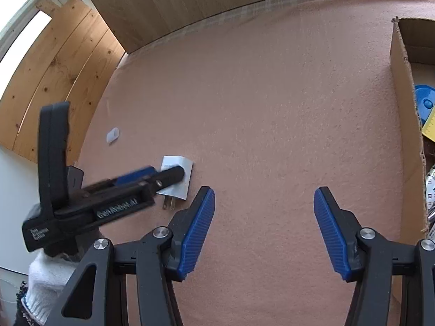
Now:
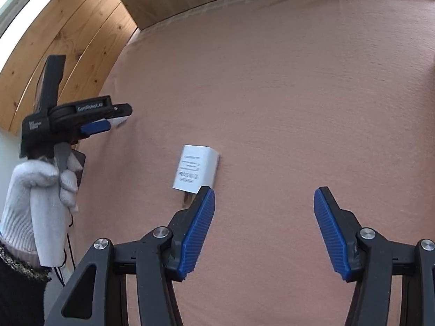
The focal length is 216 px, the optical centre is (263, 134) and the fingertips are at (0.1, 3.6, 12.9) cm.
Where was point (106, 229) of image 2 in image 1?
[101, 234]
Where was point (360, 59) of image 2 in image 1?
[316, 68]
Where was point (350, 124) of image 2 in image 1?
[305, 129]
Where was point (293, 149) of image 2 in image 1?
[255, 156]
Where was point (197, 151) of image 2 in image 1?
[174, 161]
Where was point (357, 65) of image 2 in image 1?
[313, 74]
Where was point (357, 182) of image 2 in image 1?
[310, 181]
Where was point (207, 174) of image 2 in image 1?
[183, 181]
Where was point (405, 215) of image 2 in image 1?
[357, 209]
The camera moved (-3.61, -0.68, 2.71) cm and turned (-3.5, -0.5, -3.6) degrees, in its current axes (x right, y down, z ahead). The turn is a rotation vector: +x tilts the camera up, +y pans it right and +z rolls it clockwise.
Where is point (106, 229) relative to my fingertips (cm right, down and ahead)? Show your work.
Match in image 1: (101, 234)
Lens distortion: too large to triangulate
Depth ≈ 22.3 cm
Right of the camera ≈ -22.3 cm
Down from the camera ≈ 13.5 cm
From the fingertips = (right, down, depth) - fingertips = (-22.3, 13.5, 22.3) - (0.1, 3.6, 12.9) = (-22.4, 9.9, 9.4) cm
Between the fingers? no
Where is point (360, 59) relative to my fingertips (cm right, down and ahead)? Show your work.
Match in image 1: (316, 68)
Lens distortion: too large to triangulate
Depth ≈ 20.5 cm
Right of the camera ≈ 10.4 cm
Down from the camera ≈ -8.1 cm
From the fingertips = (right, down, depth) - fingertips = (10.4, -8.1, 20.5) - (0.1, 3.6, 12.9) = (10.3, -11.7, 7.6) cm
Between the fingers? no
